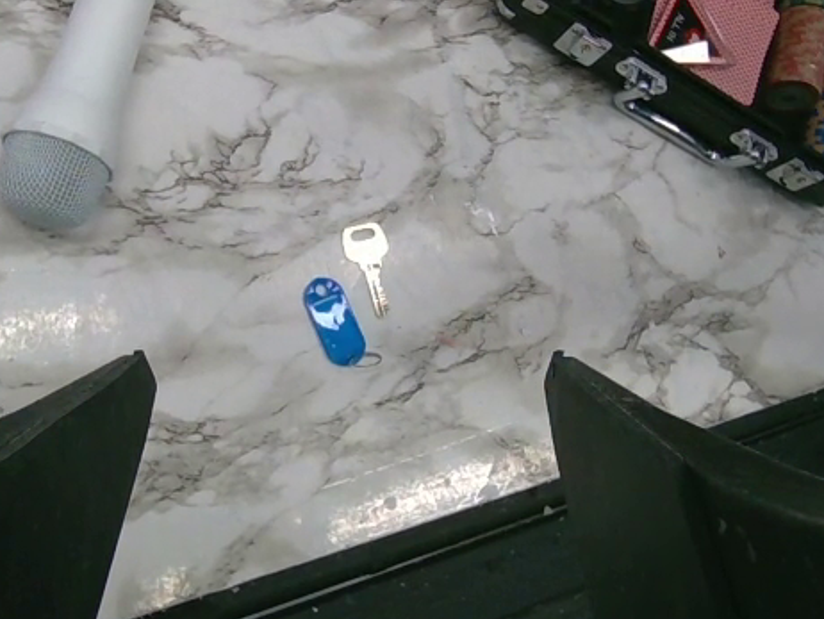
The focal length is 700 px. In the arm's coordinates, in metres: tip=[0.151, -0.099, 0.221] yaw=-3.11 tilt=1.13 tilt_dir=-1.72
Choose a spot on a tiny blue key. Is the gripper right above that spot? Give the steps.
Tiny blue key: pixel (327, 304)
Spot straight below the gripper: (216, 415)
Offset right in the picture ≈ 0.055 m
Offset up in the picture ≈ 0.059 m
Picture right, in the arm's axes = (cos(yaw), sin(yaw)) = (cos(-3.11), sin(-3.11)) = (-1.000, -0.032)
Picture up, in the arm's axes = (-sin(yaw), cos(yaw)) = (0.032, -1.000)
Move = offset right × picture right + offset up × picture up = 0.055 × (-1.000, -0.032) + 0.059 × (0.032, -1.000) = (-0.053, -0.061) m
New position = tip + move = (0.151, -0.099) + (-0.053, -0.061) = (0.098, -0.160) m
Distance to move = √((-0.053)² + (-0.061)²) = 0.081 m
Lined up (within 0.02 m)? 0.081 ≥ 0.02, so no
